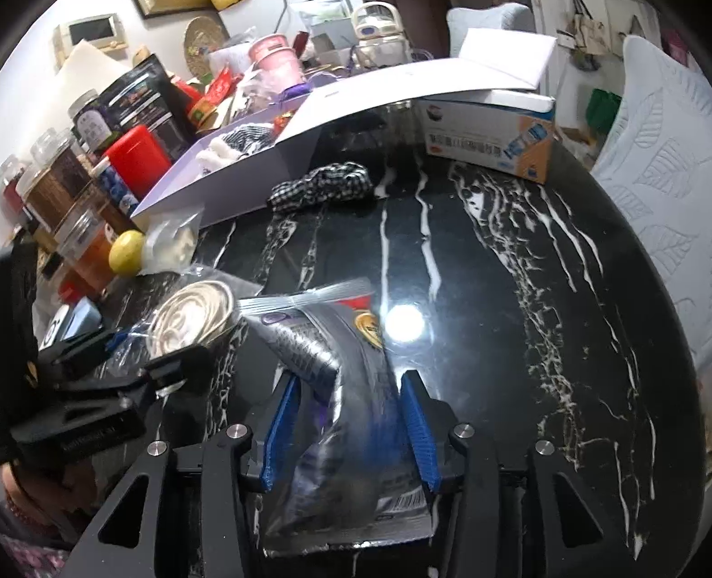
Give me the depth of the grey foil zip pouch at pixel (338,356).
(a) 34 mm
(b) 20 mm
(c) 57 mm
(d) 96 mm
d
What's the camera's distance to the spot at pixel (323,97)?
(a) 522 mm
(b) 268 mm
(c) 137 mm
(d) 70 mm
b
Depth-wise, the spot at pixel (177,117) or the spot at pixel (518,347): which comes first?
(a) the spot at pixel (177,117)
(b) the spot at pixel (518,347)
b
How far does the spot at pixel (490,352) lie from the point of view of this shot?
(a) 464 mm
(b) 124 mm
(c) 898 mm
(d) 240 mm
b
Camera-to-spot at pixel (295,107) range?
(a) 355 mm
(b) 1367 mm
(c) 2684 mm
(d) 696 mm
a
Give me the range from the camera to the spot at pixel (428,463).
(a) 31 mm
(b) 7 mm
(c) 65 mm
(d) 15 mm
c
